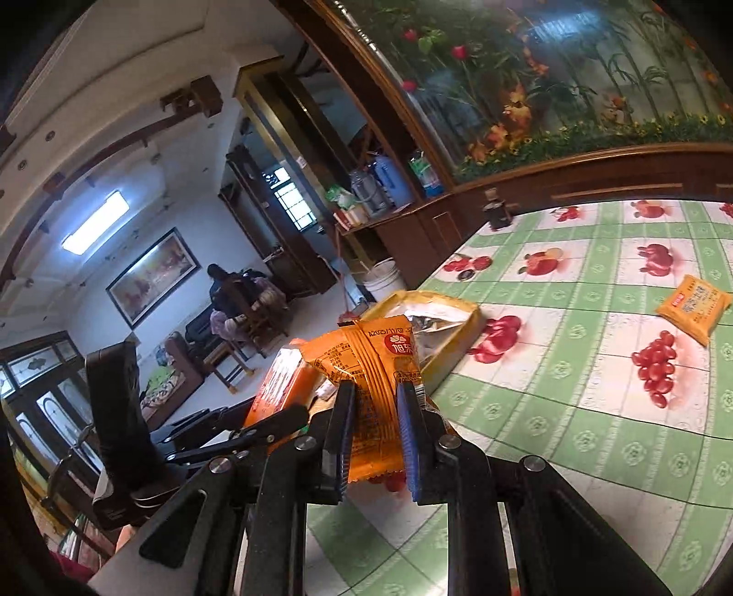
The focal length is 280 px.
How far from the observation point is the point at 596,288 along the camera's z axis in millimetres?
287

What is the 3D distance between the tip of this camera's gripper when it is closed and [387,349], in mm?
22

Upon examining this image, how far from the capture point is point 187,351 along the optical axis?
3.86 m

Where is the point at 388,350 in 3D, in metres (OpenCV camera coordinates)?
(0.007, 0.016, 0.132)

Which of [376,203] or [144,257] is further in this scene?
[144,257]

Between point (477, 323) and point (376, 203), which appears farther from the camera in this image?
point (376, 203)

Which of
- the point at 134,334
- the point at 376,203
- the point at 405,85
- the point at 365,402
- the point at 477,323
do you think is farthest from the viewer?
the point at 134,334

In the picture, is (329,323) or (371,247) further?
(329,323)

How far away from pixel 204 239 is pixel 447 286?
521.3cm

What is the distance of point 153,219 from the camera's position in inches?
148.77

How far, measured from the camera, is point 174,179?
3.12 meters

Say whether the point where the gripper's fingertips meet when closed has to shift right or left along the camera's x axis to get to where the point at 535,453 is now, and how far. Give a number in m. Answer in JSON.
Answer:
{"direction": "right", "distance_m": 0.137}

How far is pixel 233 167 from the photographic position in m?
3.19

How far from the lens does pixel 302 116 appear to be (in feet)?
6.25

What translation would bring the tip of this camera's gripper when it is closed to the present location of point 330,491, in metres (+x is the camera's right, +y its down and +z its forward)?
(-0.013, 0.011, -0.063)

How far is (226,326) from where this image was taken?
299.6cm

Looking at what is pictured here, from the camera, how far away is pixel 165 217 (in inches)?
154.06

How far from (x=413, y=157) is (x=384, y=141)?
0.683ft

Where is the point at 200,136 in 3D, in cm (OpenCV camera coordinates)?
(-215.9, -223.4, 248.7)

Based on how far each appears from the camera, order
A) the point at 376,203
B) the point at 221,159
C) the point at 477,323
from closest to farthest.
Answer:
the point at 477,323, the point at 376,203, the point at 221,159

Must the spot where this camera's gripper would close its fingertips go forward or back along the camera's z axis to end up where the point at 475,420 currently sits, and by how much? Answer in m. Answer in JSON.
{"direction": "forward", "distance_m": 0.132}

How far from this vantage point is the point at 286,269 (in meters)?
4.24

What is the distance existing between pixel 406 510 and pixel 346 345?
0.19 meters

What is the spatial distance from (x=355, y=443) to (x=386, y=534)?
16.7 cm

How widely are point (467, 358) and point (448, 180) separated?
1.35 meters

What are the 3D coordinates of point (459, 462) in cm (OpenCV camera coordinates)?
(2.4, 4.1, 6.8)

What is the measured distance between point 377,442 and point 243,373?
345.9 centimetres
